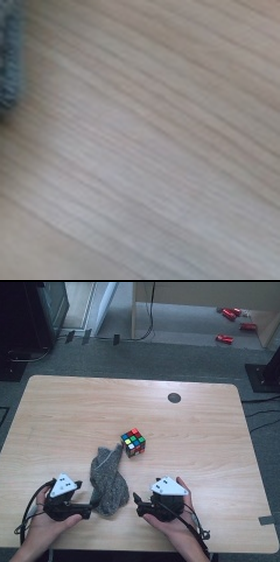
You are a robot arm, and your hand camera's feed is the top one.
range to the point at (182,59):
17 cm
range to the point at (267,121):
16 cm
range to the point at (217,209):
15 cm
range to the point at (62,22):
18 cm
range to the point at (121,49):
18 cm
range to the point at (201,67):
17 cm
